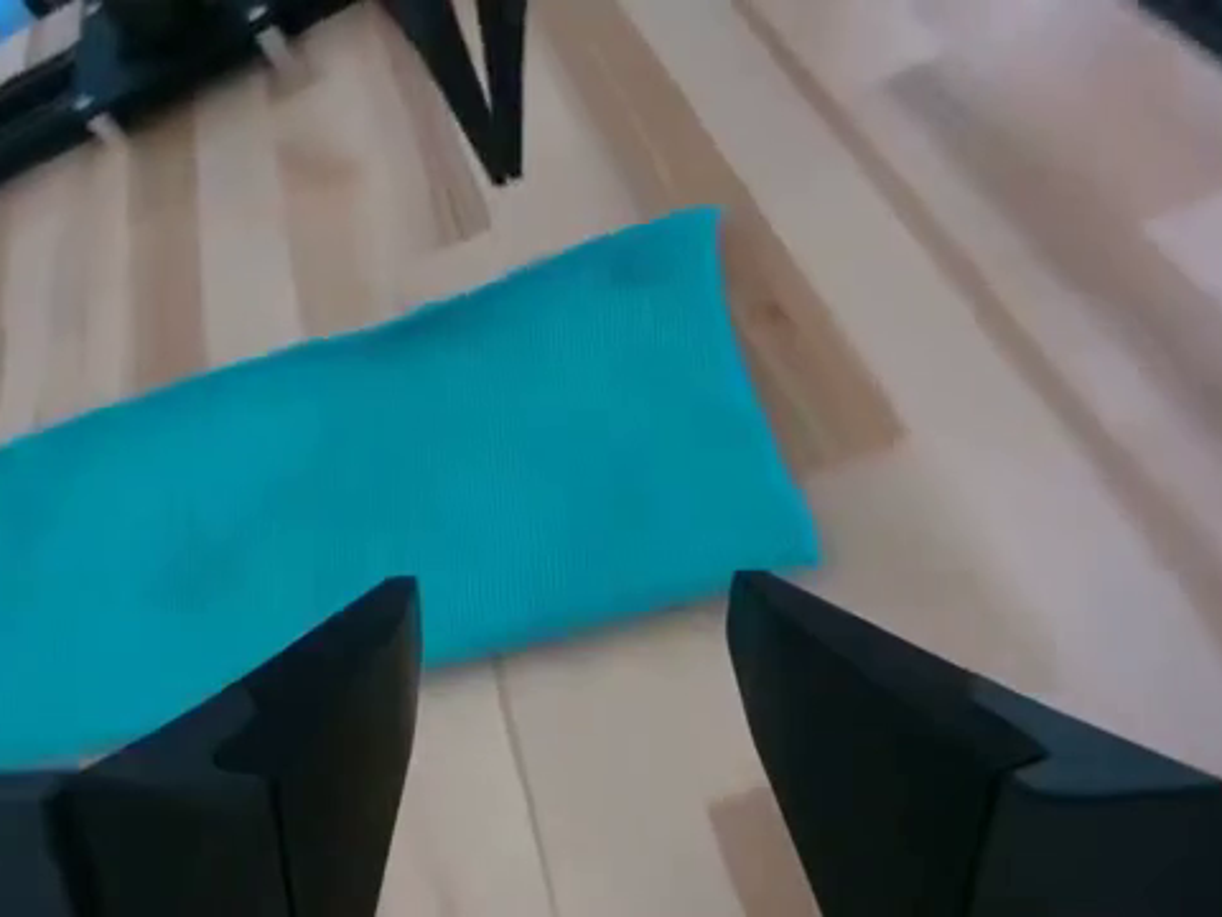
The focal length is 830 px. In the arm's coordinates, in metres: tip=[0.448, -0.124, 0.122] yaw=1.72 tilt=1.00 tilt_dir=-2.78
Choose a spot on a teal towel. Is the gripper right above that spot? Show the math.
Teal towel: at (505, 447)
Where the gripper would land: (686, 813)
Error right in the picture ≈ -0.043 m
Error up in the picture ≈ 0.116 m
Picture right, in the arm's axes = (cos(yaw), sin(yaw)) = (cos(1.72), sin(1.72)) = (-0.149, 0.989)
Picture up, in the arm's axes = (-sin(yaw), cos(yaw)) = (-0.989, -0.149)
Move = error right × picture right + error up × picture up = -0.043 × (-0.149, 0.989) + 0.116 × (-0.989, -0.149) = (-0.108, -0.060) m
Goal = tip + move = (0.448, -0.124) + (-0.108, -0.060) = (0.340, -0.184) m
Length of the move = √((-0.108)² + (-0.060)²) = 0.124 m
Lined up (within 0.02 m)? 0.124 ≥ 0.02, so no
